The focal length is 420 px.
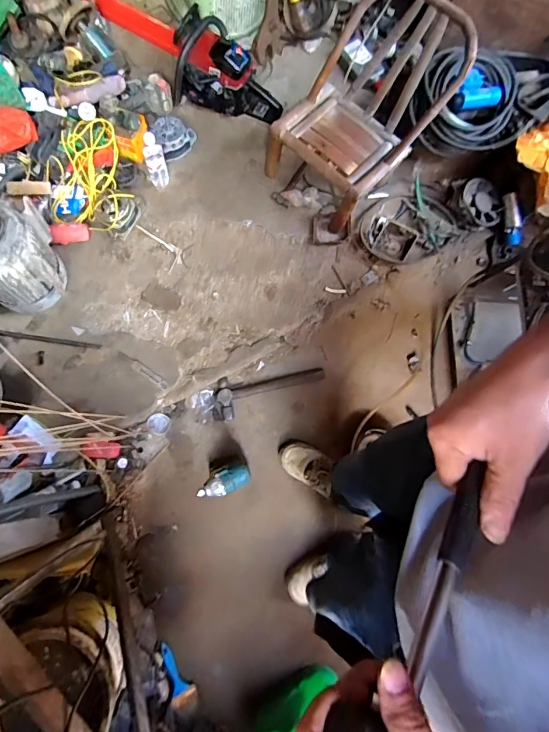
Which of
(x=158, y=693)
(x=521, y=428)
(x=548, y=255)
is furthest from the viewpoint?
(x=158, y=693)

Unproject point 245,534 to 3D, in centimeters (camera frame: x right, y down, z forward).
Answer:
(-9.1, 48.2, 127.9)

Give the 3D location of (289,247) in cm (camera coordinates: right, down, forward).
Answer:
(4.2, -38.5, 131.4)

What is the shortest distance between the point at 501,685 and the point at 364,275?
1.118 metres

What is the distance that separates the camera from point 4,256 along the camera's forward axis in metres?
0.885

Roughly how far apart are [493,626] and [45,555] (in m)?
1.014

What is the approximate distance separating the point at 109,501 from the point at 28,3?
1368 millimetres

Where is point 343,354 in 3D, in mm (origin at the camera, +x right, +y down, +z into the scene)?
(209, -46, 1339)

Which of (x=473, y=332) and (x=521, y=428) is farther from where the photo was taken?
(x=473, y=332)

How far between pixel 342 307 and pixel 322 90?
625mm

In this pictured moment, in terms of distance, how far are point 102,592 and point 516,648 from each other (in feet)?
3.652

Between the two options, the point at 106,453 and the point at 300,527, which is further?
the point at 300,527

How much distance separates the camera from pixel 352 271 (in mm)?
1309

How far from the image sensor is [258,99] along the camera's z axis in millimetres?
1225

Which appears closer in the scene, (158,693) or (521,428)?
(521,428)

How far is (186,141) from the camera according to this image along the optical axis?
1.208m

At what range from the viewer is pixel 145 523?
3.976ft

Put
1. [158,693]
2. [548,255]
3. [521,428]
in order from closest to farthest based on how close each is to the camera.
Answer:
1. [521,428]
2. [548,255]
3. [158,693]

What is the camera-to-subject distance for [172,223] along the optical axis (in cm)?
126.8

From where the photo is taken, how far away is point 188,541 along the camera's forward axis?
1240 mm

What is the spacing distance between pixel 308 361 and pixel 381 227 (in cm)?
47.9

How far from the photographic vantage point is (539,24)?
3.408ft

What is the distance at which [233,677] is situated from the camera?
3.837ft
